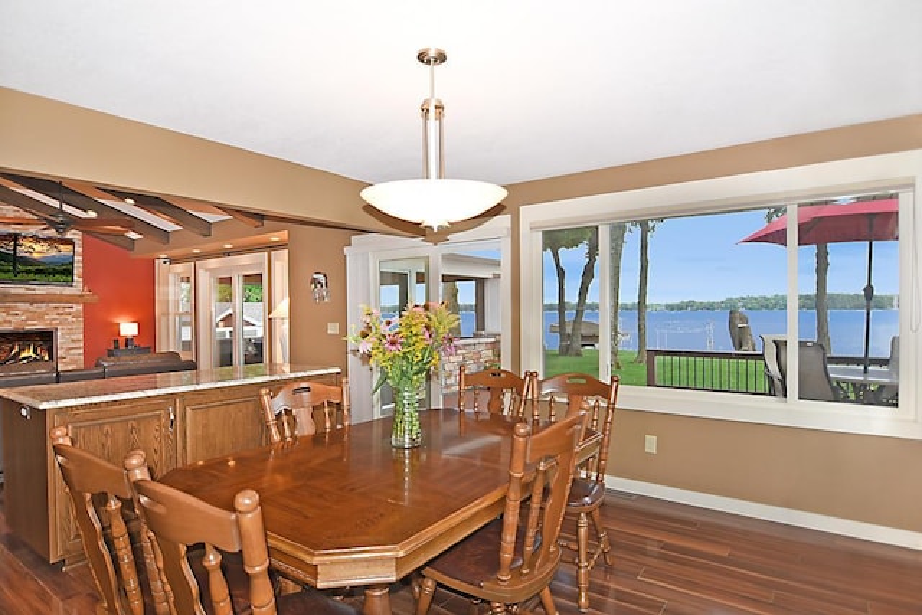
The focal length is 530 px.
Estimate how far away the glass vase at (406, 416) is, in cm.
221.3
